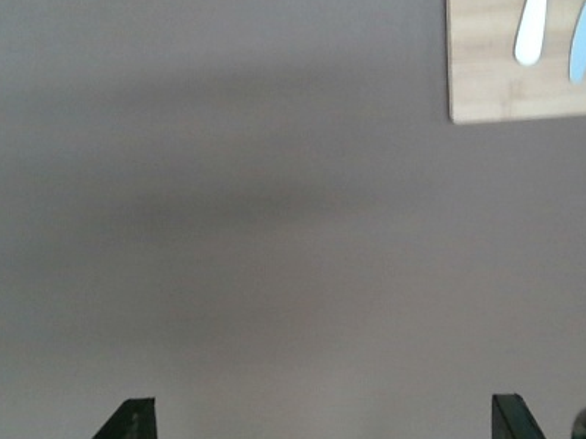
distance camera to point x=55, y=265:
59.4cm
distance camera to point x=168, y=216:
56.6cm
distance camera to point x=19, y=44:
52.0cm
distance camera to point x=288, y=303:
58.9cm
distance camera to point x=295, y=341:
60.4cm
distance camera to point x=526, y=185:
52.4cm
